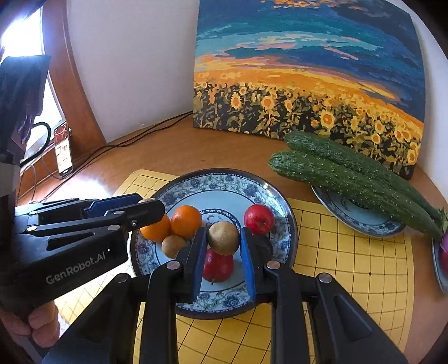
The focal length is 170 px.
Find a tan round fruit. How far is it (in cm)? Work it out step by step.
Pixel: (223, 234)
Edge pixels: (223, 221), (223, 255)
Size in pixels = 255 - 221 = 34 px
Real size ~ 2.4 cm
Depth = focal length * real size / size in pixels = 170 * 2.4 / 34 = 12.0 cm
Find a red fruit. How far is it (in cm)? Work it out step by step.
Pixel: (259, 217)
Edge pixels: (247, 208), (271, 229)
Size in pixels = sqrt((271 - 247)**2 + (229 - 208)**2) = 32 px
Real size ~ 3.0 cm
Depth = focal length * real size / size in pixels = 170 * 3.0 / 32 = 15.9 cm
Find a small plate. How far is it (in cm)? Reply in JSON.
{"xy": [361, 219], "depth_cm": 15.5}
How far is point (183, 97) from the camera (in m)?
0.404
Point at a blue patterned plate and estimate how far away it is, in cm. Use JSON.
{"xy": [223, 193], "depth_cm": 21.1}
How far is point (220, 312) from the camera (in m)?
0.110
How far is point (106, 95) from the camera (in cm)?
32.7
